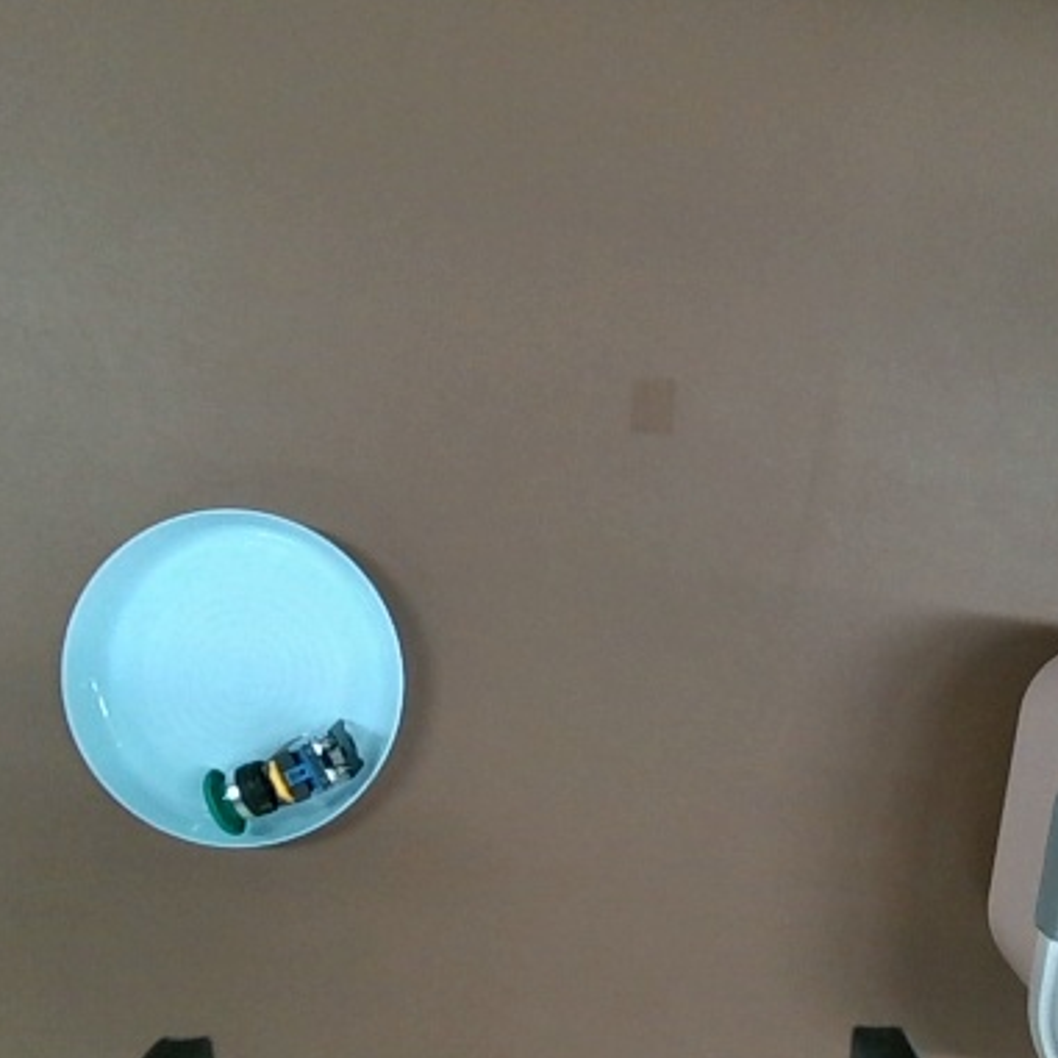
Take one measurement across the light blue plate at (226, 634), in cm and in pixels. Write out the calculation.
Real size: about 18.6 cm
Opposite edges: (62, 678), (404, 678)
Size in pixels = 404 - 62 = 342 px
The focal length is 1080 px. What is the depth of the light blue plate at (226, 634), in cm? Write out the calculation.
Distance = focal length * real size / size in pixels = 1080 * 18.6 / 342 = 58.7 cm
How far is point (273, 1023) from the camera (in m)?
0.62
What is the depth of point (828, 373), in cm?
58.9
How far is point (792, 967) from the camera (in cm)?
61.9
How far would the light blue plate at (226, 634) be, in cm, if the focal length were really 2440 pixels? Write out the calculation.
Distance = focal length * real size / size in pixels = 2440 * 18.6 / 342 = 132.7 cm
